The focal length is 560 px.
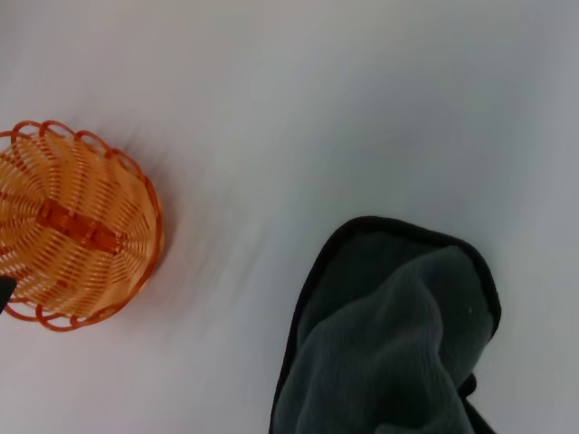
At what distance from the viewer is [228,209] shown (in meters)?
0.366

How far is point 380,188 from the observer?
13.87 inches

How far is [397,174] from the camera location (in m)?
0.351

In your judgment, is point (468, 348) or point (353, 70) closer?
point (468, 348)

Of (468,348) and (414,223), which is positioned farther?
(414,223)

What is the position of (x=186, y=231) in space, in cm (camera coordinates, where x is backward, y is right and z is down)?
(-36.9, -5.8, 1.3)

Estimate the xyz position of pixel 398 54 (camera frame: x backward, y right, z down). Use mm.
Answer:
(-354, 78, -99)

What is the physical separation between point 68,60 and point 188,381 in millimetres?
230

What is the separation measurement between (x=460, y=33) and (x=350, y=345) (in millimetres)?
206

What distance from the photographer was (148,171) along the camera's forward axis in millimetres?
374

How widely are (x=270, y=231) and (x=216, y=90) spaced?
0.099 m

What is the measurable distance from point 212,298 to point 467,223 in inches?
6.56

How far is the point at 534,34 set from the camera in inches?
13.52

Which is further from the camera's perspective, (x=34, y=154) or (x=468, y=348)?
(x=34, y=154)

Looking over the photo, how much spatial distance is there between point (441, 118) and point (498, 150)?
0.039 m

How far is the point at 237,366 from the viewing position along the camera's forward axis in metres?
0.361

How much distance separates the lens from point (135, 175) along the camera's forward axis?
0.374 m

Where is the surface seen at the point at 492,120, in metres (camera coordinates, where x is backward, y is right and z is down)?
(-0.344, 0.133, -0.056)

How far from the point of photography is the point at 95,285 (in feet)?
1.211

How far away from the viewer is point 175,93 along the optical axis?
374mm

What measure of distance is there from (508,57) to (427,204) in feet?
0.334
